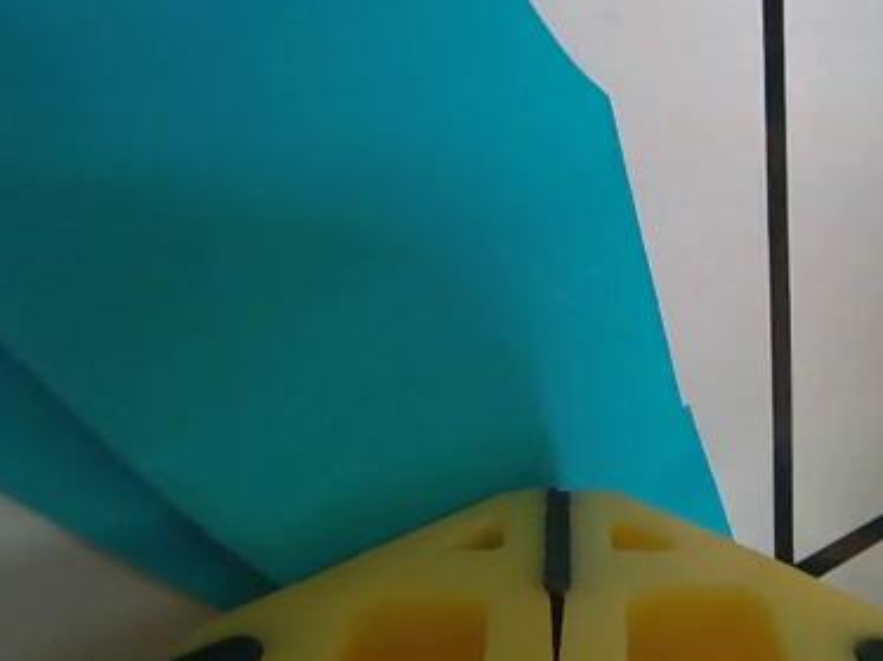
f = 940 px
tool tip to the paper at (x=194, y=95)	6cm
